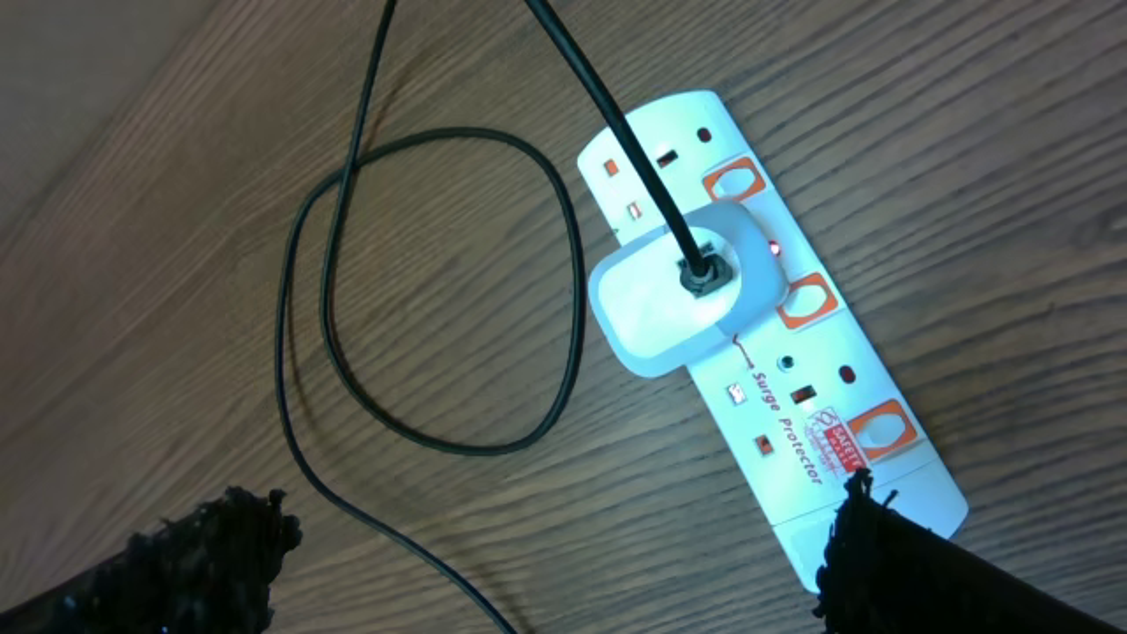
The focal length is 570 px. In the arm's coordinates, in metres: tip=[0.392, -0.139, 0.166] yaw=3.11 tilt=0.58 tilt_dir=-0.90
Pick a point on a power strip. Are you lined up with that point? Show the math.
Power strip: at (807, 405)
Spot straight below the gripper: (702, 400)
Offset right in the image ≈ 0.039 m
Offset up in the image ≈ 0.000 m
Image right, in the arm's axes = (cos(yaw), sin(yaw)) = (cos(3.11), sin(3.11)) = (-1.000, 0.032)
Image up, in the arm's axes = (-sin(yaw), cos(yaw)) = (-0.032, -1.000)
Move = offset right × image right + offset up × image up = 0.039 × (-1.000, 0.032) + 0.000 × (-0.032, -1.000) = (-0.039, 0.001) m
Target = tip + move = (0.392, -0.139) + (-0.039, 0.001) = (0.353, -0.138) m
Distance to move = √((-0.039)² + 0.001²) = 0.039 m
Lined up (within 0.02 m)? 0.039 ≥ 0.02, so no
